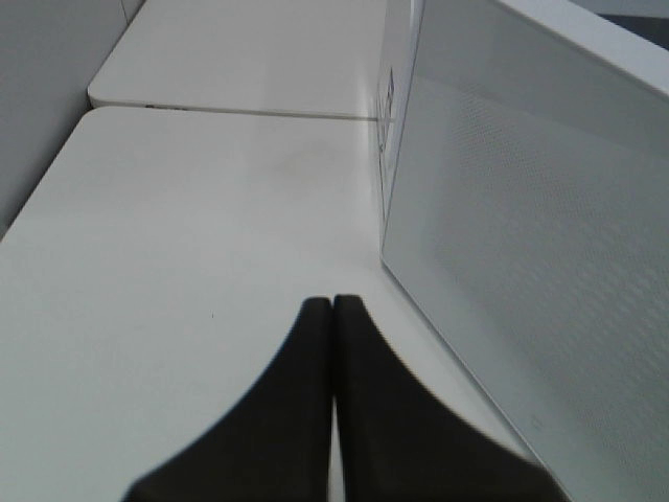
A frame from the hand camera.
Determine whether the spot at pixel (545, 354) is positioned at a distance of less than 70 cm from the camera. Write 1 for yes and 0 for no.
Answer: 1
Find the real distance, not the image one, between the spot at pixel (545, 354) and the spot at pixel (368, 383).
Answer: 25.5 cm
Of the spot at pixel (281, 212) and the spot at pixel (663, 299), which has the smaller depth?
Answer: The spot at pixel (663, 299)
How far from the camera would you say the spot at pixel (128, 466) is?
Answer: 32.4 cm
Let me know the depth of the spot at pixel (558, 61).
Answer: 23.3 cm
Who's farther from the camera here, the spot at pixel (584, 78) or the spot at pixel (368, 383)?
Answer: The spot at pixel (584, 78)
